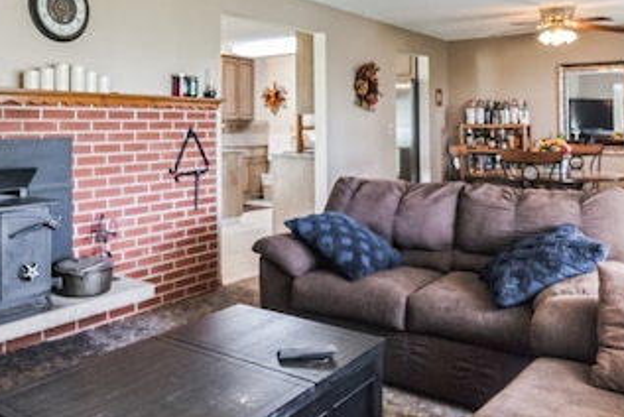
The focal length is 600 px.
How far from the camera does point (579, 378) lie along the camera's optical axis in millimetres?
2036

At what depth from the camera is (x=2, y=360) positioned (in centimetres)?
304

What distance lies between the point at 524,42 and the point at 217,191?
507 cm

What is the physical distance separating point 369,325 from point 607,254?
44.5 inches

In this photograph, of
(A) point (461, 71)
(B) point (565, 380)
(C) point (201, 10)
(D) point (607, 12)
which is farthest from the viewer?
(A) point (461, 71)

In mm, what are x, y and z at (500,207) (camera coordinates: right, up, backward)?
(973, 24, -3274)

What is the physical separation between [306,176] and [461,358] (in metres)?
3.29

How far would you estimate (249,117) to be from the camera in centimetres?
864

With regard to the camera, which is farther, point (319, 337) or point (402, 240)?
point (402, 240)

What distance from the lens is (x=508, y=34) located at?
7.55m

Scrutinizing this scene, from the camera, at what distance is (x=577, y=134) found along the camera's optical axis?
24.4ft

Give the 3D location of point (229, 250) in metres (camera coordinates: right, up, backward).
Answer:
(-0.79, -0.38, -5.62)

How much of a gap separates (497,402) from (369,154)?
180 inches

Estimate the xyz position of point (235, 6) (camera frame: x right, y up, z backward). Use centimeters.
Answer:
(-60, 156, -441)

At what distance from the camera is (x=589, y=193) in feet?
10.5

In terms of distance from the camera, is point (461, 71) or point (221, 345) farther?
point (461, 71)

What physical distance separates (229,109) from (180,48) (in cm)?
425

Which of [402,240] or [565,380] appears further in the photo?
[402,240]

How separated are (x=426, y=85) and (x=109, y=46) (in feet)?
16.6

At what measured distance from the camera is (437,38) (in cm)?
778

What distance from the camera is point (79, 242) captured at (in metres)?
3.42

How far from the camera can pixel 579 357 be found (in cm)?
220

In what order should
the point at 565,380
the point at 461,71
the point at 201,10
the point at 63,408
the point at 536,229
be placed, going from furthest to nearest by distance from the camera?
the point at 461,71
the point at 201,10
the point at 536,229
the point at 565,380
the point at 63,408
